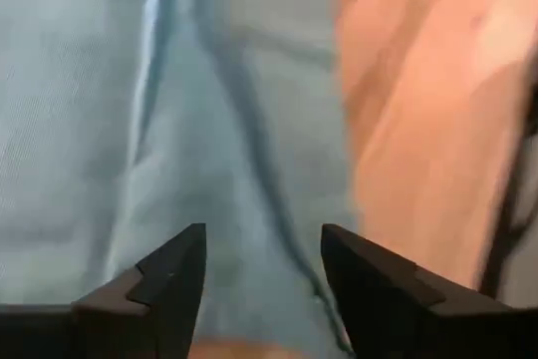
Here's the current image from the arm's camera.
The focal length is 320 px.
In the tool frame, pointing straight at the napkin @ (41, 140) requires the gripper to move up.
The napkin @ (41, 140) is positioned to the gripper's left.
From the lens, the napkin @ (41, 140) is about 11cm away.
